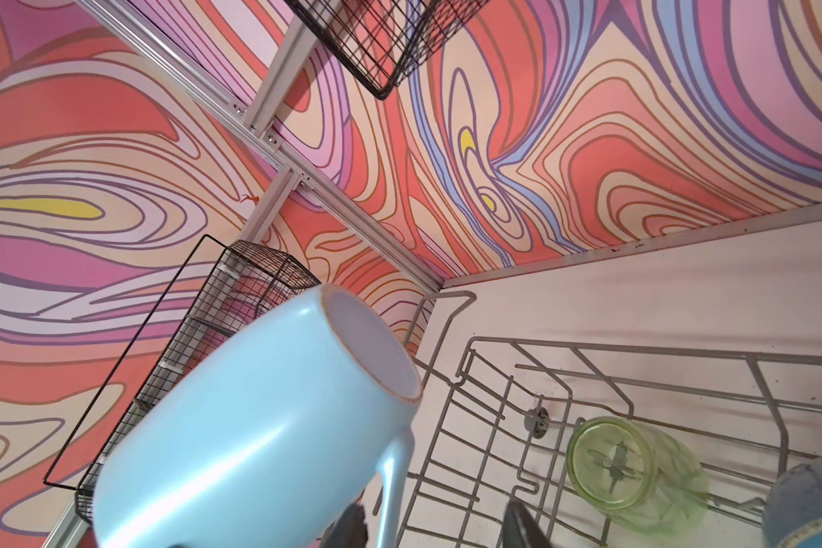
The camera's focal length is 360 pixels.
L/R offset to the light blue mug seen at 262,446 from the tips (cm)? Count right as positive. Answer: -4.9
